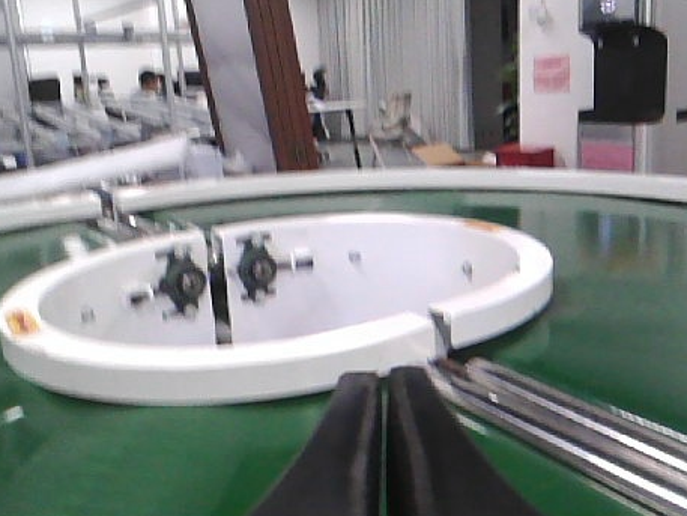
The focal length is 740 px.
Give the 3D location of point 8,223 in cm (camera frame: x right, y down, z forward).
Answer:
(-62.8, -6.6, 144.6)

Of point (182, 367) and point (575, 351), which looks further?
point (575, 351)

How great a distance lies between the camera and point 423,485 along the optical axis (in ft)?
0.274

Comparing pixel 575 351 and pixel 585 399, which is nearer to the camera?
pixel 585 399

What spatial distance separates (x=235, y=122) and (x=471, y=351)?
173.2cm

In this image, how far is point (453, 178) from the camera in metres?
1.665

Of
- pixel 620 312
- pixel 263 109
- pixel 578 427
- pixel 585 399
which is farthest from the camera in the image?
pixel 263 109

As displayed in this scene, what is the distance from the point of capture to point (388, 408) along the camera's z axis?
10.9 centimetres

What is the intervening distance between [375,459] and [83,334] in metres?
0.907

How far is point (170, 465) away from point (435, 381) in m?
0.232

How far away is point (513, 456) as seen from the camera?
1.714 feet

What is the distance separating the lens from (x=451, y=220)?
43.61 inches

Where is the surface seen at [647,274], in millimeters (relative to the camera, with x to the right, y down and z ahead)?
(379, 21, 918)

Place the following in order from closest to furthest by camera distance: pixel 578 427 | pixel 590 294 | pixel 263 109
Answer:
1. pixel 578 427
2. pixel 590 294
3. pixel 263 109

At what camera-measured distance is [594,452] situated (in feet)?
1.702

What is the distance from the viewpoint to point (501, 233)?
1.007m

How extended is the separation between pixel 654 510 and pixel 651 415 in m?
0.132

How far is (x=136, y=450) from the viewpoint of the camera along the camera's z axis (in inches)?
22.38

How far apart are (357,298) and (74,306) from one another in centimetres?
41.9

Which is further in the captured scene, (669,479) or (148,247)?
(148,247)

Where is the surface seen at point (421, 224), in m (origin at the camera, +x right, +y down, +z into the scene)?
(0.119, -0.050, 1.122)

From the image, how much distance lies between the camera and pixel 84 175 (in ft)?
6.424

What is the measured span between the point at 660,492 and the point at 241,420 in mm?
311
